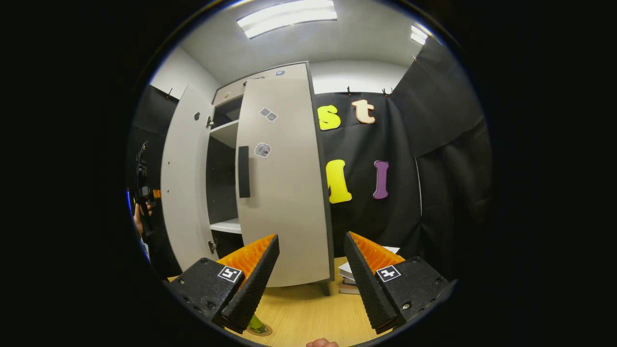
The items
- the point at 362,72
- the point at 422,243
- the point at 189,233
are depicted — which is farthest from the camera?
the point at 362,72

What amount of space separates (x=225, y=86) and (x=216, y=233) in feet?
2.80

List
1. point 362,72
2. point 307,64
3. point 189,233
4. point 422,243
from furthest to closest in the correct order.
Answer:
1. point 362,72
2. point 422,243
3. point 307,64
4. point 189,233

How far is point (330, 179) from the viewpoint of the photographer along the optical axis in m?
0.94

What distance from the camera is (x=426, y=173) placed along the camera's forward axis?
86.5 cm

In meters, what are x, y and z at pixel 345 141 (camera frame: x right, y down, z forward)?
(0.242, -0.270, 0.987)

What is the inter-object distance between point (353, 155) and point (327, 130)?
10.87 inches

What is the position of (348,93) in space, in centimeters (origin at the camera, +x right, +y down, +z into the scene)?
(33.1, -80.6, 107.6)

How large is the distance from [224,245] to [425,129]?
1.45 metres

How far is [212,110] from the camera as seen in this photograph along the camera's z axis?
0.57 metres

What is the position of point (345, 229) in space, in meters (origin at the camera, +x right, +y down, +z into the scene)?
(0.237, 0.392, 0.935)

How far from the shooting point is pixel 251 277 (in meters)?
0.07

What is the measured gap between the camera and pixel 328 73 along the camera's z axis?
1.23 meters

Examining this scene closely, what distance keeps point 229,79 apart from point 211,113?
1919 millimetres

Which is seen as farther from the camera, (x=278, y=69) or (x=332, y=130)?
(x=332, y=130)

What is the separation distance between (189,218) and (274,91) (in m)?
0.60

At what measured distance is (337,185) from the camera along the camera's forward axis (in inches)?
36.95

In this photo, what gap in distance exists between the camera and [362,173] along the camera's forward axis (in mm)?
959

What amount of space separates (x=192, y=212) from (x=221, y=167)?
1.067ft

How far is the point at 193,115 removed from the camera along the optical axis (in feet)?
1.45

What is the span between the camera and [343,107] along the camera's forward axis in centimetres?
104.8

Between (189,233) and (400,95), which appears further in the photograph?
(400,95)
